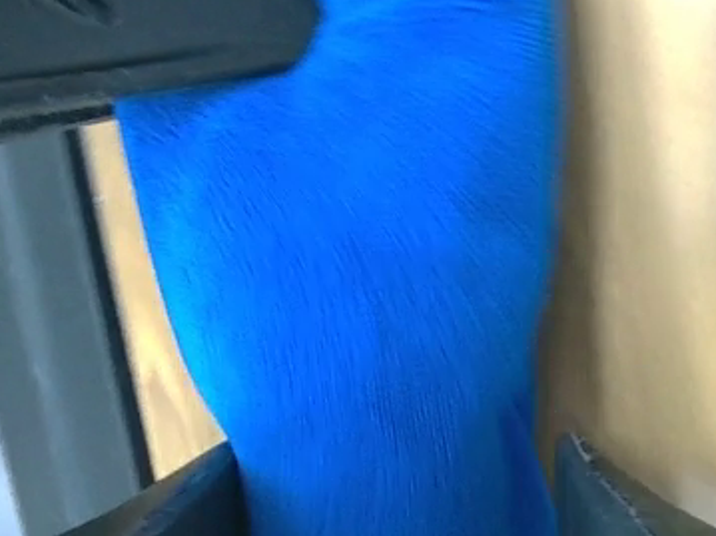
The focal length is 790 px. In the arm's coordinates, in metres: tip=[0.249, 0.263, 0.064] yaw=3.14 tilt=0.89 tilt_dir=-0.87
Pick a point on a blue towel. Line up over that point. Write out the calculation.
Blue towel: pixel (350, 210)
Spot straight below the gripper: (403, 456)
Gap right in the picture ≈ 0.004 m
Gap up in the picture ≈ 0.047 m
Picture right, in the arm's axes = (cos(yaw), sin(yaw)) = (cos(3.14), sin(3.14)) = (-1.000, 0.002)
Picture up, in the arm's axes = (-sin(yaw), cos(yaw)) = (-0.002, -1.000)
Move = gap right · picture right + gap up · picture up = 0.004 · (-1.000, 0.002) + 0.047 · (-0.002, -1.000) = (-0.004, -0.047) m
Target = tip + move = (0.249, 0.263) + (-0.004, -0.047) = (0.245, 0.216) m
Distance to move = √((-0.004)² + (-0.047)²) = 0.047 m
Lined up before moving (within 0.02 m)? 0.047 ≥ 0.02, so no
